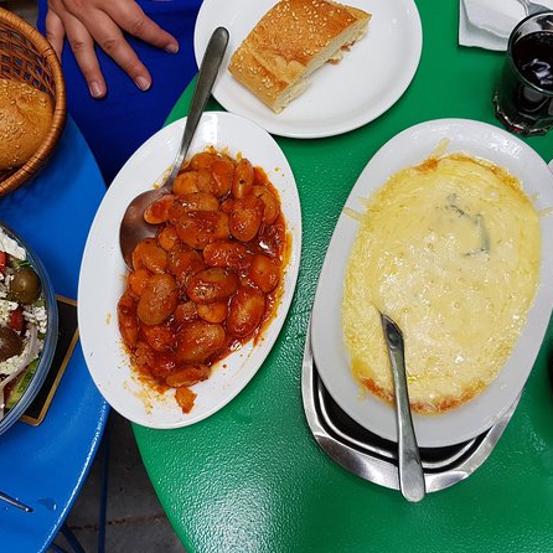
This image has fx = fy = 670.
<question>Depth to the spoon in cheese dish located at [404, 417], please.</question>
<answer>467 mm</answer>
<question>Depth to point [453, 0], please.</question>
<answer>633 mm</answer>
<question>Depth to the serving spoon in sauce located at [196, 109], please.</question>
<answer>582 mm</answer>
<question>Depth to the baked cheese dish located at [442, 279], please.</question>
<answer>503 mm</answer>
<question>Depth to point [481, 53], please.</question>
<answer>615 mm</answer>
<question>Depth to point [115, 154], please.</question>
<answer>738 mm</answer>
